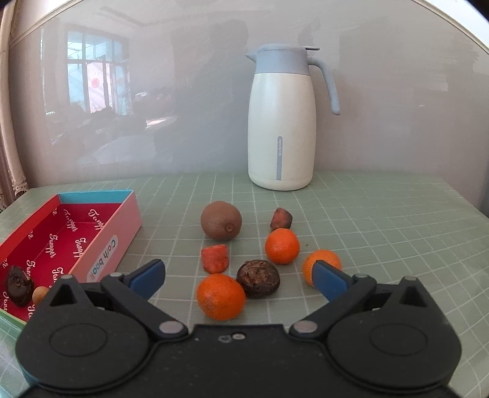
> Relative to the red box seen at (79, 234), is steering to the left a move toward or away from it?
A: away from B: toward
B: toward
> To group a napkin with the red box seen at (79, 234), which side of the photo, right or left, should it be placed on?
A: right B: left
B: left
